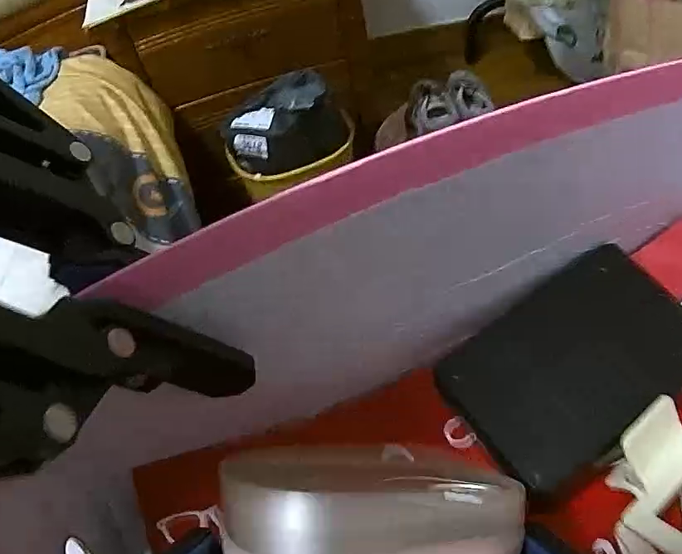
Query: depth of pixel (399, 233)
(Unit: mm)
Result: About 173 mm from the camera.
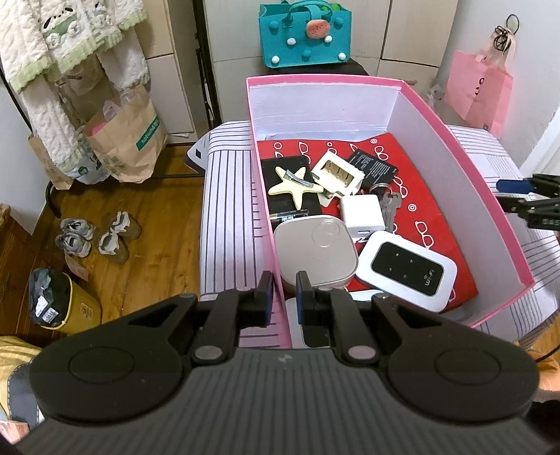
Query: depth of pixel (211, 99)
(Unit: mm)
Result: About 1046 mm from the camera.
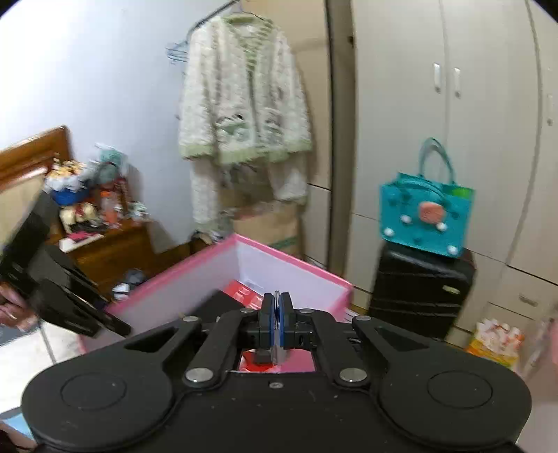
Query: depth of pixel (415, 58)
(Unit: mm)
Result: About 640 mm from the camera.
